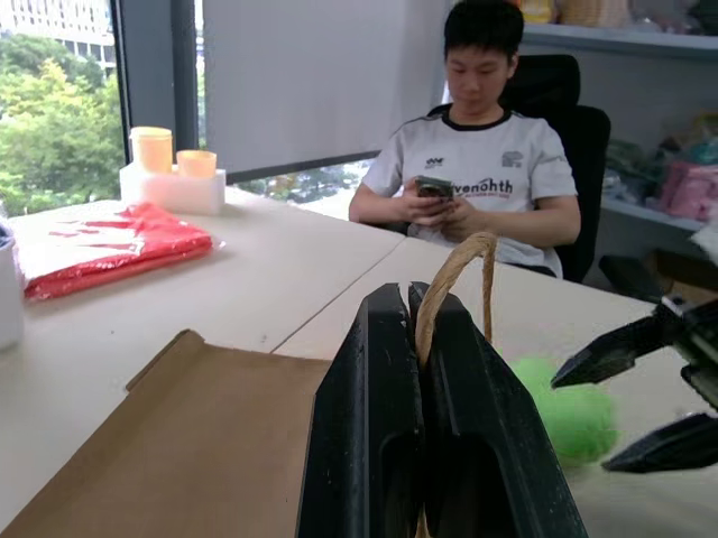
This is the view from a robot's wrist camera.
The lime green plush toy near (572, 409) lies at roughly 30.3 cm from the camera.
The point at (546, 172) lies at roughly 107.4 cm from the camera.
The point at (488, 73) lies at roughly 104.4 cm from the camera.
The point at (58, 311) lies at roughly 41.1 cm from the camera.
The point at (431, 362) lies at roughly 6.6 cm from the camera.
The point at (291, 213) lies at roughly 76.8 cm from the camera.
